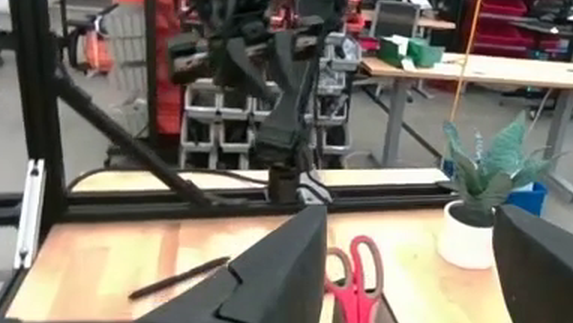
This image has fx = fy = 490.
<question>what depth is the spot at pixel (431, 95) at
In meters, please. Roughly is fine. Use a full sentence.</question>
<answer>The spot at pixel (431, 95) sits 4.71 meters from the camera.</answer>
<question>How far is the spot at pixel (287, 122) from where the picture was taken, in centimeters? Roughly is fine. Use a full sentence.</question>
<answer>From the viewpoint of this photo, the spot at pixel (287, 122) is 81 centimeters away.</answer>
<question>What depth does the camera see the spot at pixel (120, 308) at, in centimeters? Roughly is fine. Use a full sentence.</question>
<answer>The distance from the camera to the spot at pixel (120, 308) is 64 centimeters.</answer>
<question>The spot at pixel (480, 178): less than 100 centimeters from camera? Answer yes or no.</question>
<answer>yes</answer>
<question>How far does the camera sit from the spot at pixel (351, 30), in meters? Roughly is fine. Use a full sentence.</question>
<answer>Along the camera's viewing axis, the spot at pixel (351, 30) is 2.39 meters out.</answer>
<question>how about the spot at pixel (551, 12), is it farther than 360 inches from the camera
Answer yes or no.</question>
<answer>no</answer>
